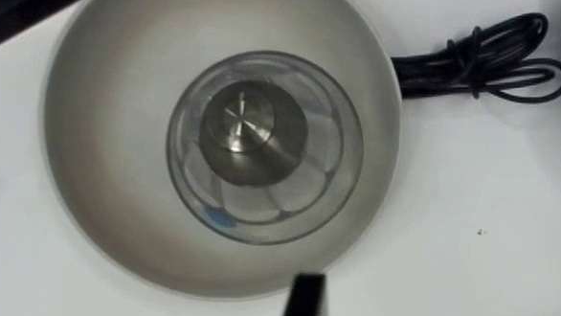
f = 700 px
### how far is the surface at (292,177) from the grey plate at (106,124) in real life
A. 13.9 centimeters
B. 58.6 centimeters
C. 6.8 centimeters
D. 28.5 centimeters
A. 13.9 centimeters

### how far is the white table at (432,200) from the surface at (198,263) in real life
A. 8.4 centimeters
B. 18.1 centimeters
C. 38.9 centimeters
B. 18.1 centimeters

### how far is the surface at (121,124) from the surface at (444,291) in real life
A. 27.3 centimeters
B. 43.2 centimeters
A. 27.3 centimeters

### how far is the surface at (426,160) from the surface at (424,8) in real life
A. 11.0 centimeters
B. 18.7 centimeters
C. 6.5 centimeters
A. 11.0 centimeters

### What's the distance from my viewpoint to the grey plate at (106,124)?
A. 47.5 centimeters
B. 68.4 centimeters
A. 47.5 centimeters

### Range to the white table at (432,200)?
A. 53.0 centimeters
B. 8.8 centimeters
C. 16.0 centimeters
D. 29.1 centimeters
A. 53.0 centimeters

